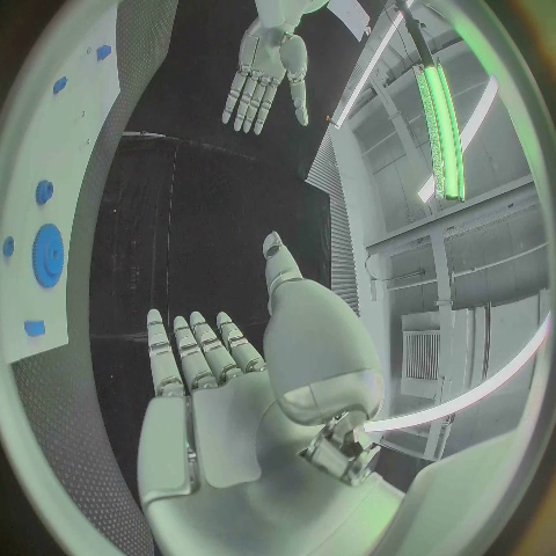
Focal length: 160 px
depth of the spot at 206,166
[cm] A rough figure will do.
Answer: 81 cm
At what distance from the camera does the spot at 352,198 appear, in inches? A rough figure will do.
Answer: 67 in
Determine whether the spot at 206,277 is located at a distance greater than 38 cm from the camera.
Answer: yes
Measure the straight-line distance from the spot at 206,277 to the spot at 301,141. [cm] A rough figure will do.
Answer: 100 cm
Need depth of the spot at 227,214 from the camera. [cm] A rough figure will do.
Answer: 86 cm
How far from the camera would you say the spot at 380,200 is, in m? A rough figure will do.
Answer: 2.23 m
